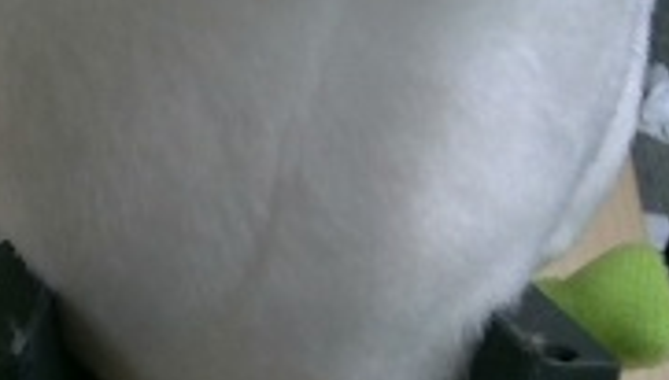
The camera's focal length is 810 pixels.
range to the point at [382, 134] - 3 inches
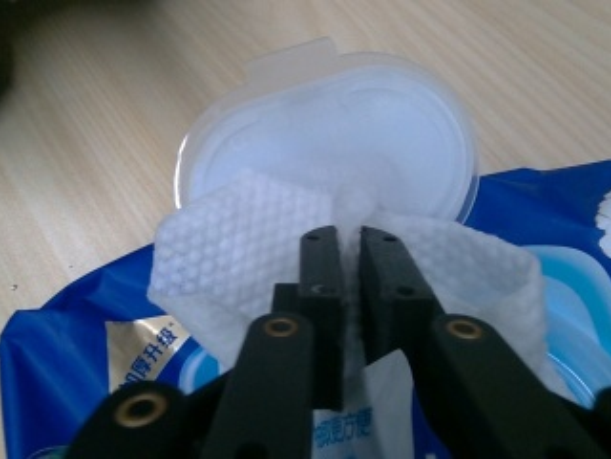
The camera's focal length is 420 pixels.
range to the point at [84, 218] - 6 inches
